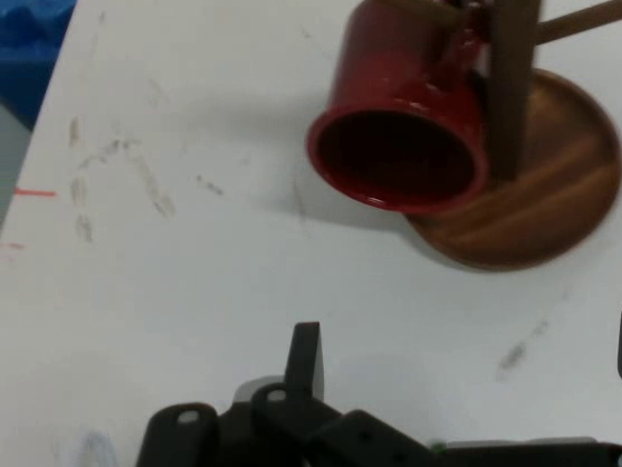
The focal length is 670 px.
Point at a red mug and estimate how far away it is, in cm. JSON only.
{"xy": [395, 142], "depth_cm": 42.7}
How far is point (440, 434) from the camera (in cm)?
38.7
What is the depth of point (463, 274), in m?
0.425
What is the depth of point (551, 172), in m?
0.428
